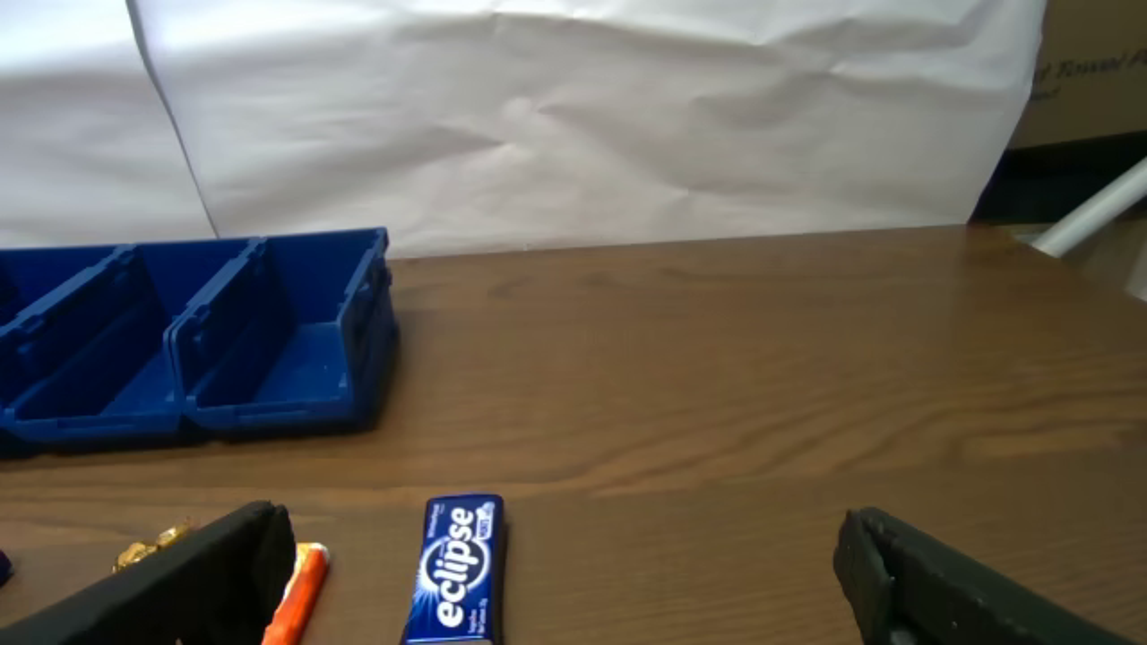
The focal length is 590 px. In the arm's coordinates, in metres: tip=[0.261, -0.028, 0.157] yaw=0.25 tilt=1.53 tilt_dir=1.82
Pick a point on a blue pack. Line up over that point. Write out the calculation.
Blue pack: at (456, 611)
Spot straight below the gripper: below the image
Gap right in the image: about -0.055 m
Gap up in the image: about 0.079 m
Image right, in the arm's axes = (cos(yaw), sin(yaw)) = (cos(0.25), sin(0.25)) = (0.969, 0.247)
Image up, in the arm's axes = (-sin(yaw), cos(yaw)) = (-0.247, 0.969)
Move = gap right * image right + gap up * image up = -0.055 * (0.969, 0.247) + 0.079 * (-0.247, 0.969) = (-0.073, 0.063) m
Goal = tip + move = (0.261, -0.028) + (-0.073, 0.063) = (0.188, 0.035) m
Length of the move = sqrt((-0.073)^2 + 0.063^2) = 0.096 m
Lined up before the move (within 0.02 m)? 0.096 >= 0.02, so no
